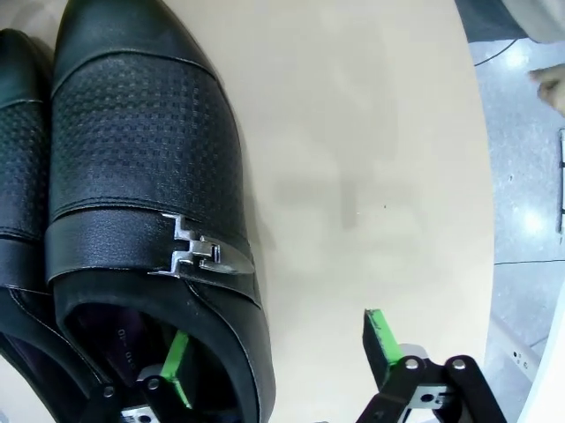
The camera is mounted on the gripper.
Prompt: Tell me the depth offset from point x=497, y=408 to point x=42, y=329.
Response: 3.8 centimetres

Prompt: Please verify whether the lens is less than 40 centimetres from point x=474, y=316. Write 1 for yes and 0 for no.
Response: 1

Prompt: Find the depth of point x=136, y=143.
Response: 11.5 centimetres

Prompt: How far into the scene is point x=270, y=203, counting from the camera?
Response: 18.1 centimetres

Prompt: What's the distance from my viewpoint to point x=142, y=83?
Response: 11.8 centimetres

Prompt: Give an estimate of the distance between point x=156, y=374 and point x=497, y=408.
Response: 11.1 centimetres

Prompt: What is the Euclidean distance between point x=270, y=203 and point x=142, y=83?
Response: 9.5 centimetres

